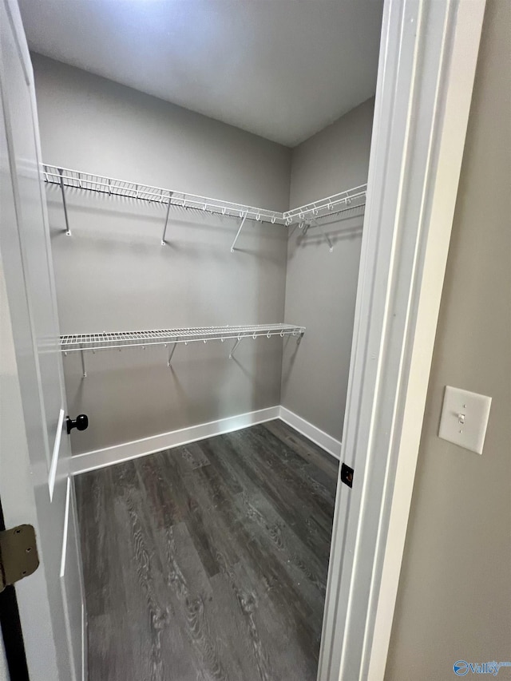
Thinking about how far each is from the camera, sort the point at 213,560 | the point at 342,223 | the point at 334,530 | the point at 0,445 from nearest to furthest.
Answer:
the point at 0,445
the point at 334,530
the point at 213,560
the point at 342,223

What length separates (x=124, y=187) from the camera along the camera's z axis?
1.87 m

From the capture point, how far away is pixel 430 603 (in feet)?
2.09

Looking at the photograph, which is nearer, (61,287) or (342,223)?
(61,287)

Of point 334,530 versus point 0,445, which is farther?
point 334,530

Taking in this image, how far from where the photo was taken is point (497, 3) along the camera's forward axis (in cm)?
47

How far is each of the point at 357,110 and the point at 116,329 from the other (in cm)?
226

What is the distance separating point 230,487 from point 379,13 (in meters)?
2.69

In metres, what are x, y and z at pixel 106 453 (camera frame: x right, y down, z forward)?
(-1.11, 0.84, 2.06)

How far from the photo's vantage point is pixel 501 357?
1.66ft

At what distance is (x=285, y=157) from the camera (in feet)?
8.16

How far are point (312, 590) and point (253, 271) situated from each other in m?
2.17

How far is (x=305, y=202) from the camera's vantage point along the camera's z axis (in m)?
2.42

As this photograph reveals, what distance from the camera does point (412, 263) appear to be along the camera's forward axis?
52 cm

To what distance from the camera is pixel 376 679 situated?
0.73 meters

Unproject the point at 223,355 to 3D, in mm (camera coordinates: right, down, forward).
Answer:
(-289, 136, 2480)

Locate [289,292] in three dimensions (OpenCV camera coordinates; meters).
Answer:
(0.33, -0.46, 2.69)

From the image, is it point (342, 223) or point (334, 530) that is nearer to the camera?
point (334, 530)

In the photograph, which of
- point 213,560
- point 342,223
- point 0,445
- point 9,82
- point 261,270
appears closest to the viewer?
point 0,445

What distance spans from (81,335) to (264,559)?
1.71 metres

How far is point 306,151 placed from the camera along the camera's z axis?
236 centimetres

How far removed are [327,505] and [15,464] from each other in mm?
1856

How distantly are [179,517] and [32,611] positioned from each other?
4.66 ft
